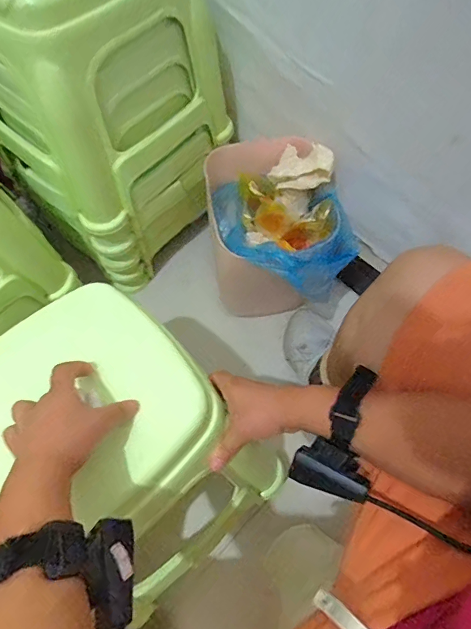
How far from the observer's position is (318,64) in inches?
23.06

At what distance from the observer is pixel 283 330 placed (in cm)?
83.0

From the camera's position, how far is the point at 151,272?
89.8 centimetres

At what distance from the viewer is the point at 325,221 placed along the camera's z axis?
648 millimetres

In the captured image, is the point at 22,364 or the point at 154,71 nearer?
the point at 22,364

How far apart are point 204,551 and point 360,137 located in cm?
69.1

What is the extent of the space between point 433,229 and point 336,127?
8.55 inches

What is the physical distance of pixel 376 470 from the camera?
38.2 centimetres

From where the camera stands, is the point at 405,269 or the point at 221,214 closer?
the point at 405,269

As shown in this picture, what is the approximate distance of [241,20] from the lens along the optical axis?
25.49 inches

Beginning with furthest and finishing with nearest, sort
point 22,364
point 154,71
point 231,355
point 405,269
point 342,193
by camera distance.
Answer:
point 231,355 > point 342,193 > point 154,71 > point 22,364 > point 405,269

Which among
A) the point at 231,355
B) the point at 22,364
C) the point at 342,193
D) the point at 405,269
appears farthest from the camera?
the point at 231,355

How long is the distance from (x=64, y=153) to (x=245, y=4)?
34.4 centimetres

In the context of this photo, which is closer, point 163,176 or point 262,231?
point 262,231

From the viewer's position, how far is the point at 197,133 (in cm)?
73.0

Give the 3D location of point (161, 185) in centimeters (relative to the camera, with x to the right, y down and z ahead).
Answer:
(-13.5, -23.6, 77.2)

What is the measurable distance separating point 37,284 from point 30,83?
0.292 m

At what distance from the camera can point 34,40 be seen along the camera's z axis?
1.541 ft

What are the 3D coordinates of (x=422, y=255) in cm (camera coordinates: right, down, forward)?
(18.1, -5.7, 40.9)

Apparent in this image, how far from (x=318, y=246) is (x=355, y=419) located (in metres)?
0.322

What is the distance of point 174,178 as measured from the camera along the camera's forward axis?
0.772m

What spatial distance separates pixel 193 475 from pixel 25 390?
8.02 inches

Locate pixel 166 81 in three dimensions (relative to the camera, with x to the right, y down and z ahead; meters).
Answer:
(-0.105, -0.352, 0.641)
